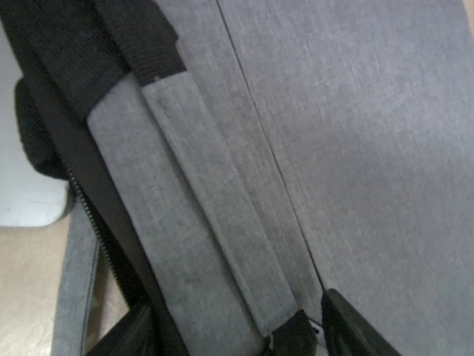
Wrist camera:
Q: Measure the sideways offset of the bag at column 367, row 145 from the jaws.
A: Right: 0.075 m.
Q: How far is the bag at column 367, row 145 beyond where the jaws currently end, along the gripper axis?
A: 0.061 m.
